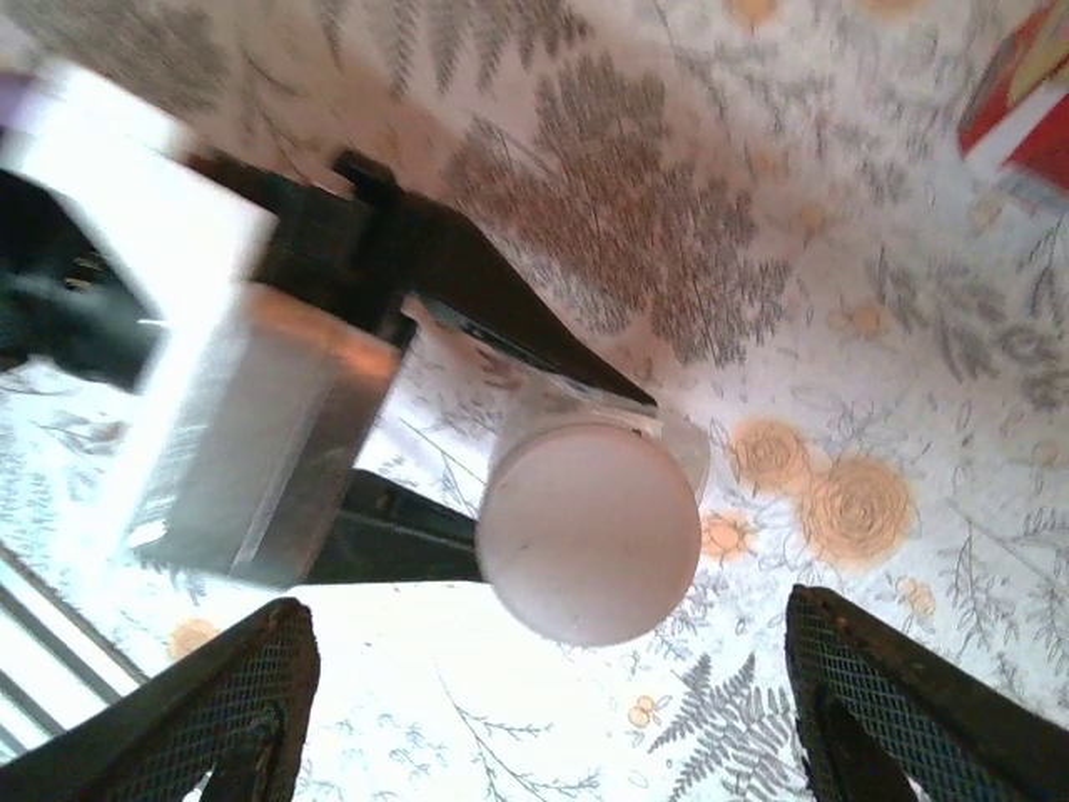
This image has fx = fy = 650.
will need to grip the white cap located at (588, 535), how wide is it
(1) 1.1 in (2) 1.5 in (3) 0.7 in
2
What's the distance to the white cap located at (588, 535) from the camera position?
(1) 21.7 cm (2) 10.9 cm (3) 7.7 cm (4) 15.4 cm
2
